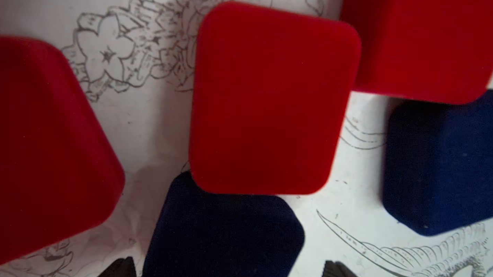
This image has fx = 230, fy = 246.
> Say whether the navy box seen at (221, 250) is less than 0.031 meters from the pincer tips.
yes
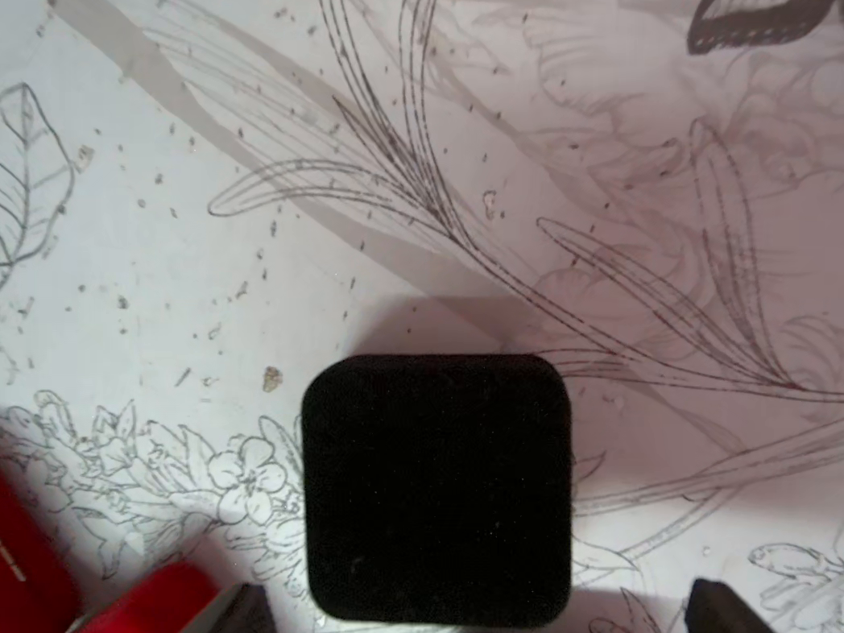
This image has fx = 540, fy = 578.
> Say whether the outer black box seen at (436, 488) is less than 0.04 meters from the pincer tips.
yes
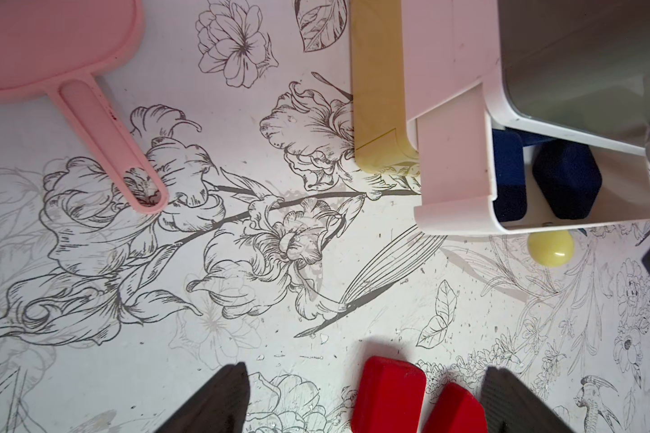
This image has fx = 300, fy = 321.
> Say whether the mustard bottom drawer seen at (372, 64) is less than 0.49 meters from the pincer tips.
yes
